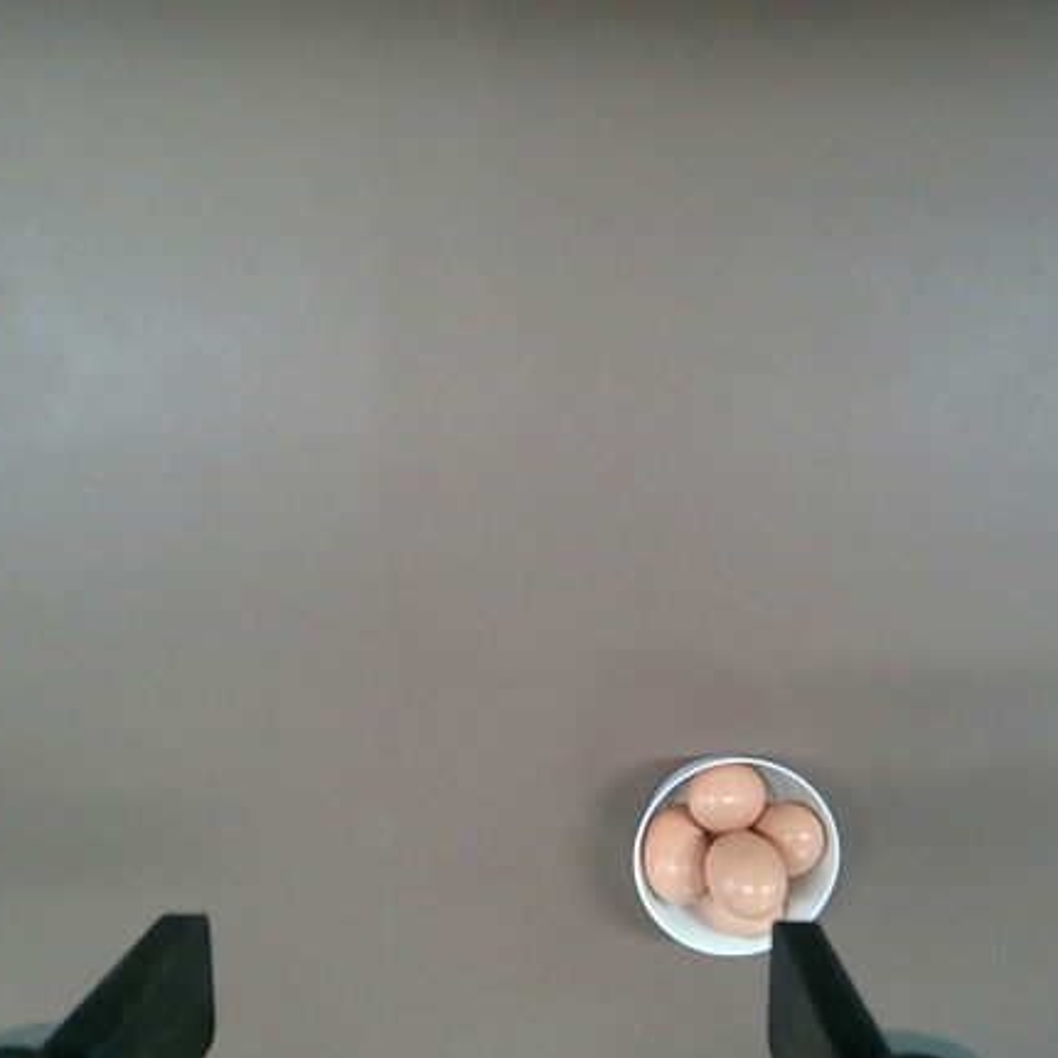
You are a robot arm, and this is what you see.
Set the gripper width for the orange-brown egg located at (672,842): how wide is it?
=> 0.035m
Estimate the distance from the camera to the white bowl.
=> 0.550m
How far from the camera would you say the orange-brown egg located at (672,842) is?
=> 0.545m
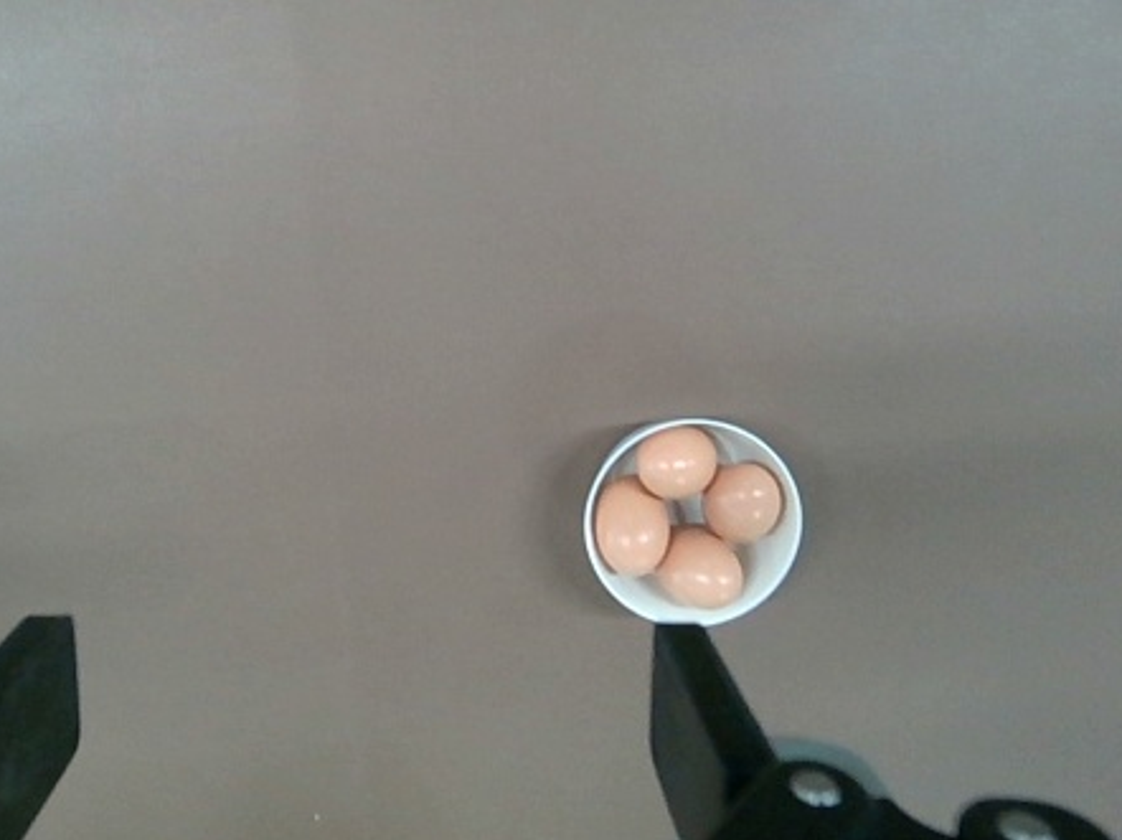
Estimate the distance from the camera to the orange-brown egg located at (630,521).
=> 0.536m
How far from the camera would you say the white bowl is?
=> 0.543m
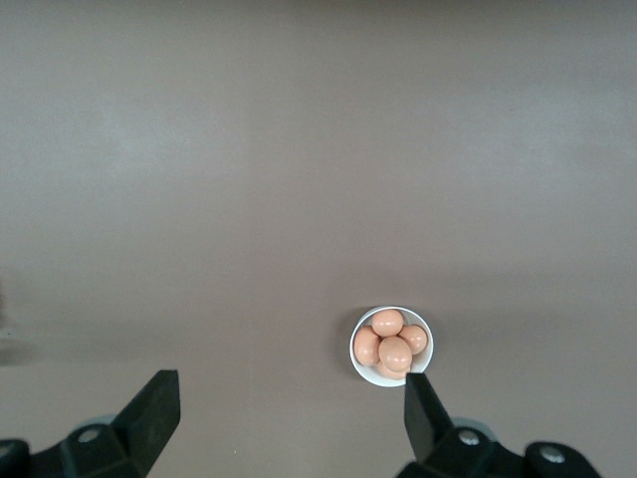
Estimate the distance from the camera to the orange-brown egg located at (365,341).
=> 0.544m
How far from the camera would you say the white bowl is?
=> 0.550m
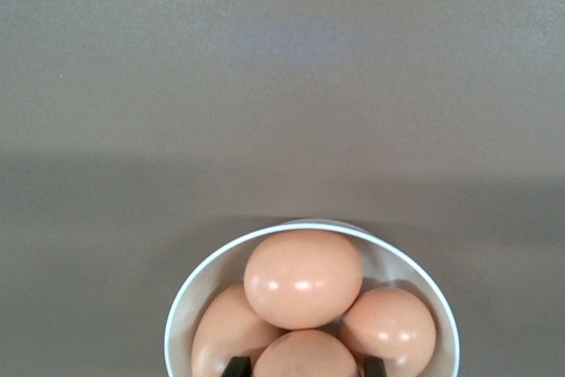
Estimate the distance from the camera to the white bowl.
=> 0.186m
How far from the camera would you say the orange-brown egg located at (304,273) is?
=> 0.152m
